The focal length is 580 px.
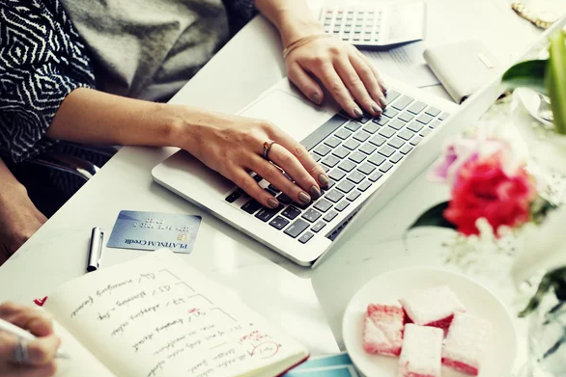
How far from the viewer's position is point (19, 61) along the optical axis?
34.7 inches

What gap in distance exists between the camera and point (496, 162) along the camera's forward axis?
1.24 feet

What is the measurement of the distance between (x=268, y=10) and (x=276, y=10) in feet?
0.09

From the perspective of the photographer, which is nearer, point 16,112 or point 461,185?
point 461,185

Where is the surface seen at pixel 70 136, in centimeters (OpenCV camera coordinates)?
(-35, -9, 94)

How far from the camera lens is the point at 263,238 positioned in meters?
0.72

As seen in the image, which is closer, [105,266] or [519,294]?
[519,294]

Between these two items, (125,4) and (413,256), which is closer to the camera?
(413,256)

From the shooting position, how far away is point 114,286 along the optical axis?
643 mm

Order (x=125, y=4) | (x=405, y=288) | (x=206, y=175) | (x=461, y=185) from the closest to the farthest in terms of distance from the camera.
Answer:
(x=461, y=185), (x=405, y=288), (x=206, y=175), (x=125, y=4)

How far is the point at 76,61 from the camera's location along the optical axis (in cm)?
97

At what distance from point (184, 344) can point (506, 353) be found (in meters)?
0.32

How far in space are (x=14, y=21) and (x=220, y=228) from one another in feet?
1.54

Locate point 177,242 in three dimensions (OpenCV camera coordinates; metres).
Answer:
(-0.14, 0.07, 0.74)

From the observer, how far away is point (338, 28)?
109cm

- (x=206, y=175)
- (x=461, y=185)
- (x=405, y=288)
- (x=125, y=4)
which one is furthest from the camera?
(x=125, y=4)

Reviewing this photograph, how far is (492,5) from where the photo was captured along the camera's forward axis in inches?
44.2

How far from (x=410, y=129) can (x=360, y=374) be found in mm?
411

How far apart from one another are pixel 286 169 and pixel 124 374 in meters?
0.34

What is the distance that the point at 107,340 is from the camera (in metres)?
0.59

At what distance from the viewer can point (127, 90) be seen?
42.1 inches

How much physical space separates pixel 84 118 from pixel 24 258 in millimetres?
274

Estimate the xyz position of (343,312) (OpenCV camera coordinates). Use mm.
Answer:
(69, 142, 656)
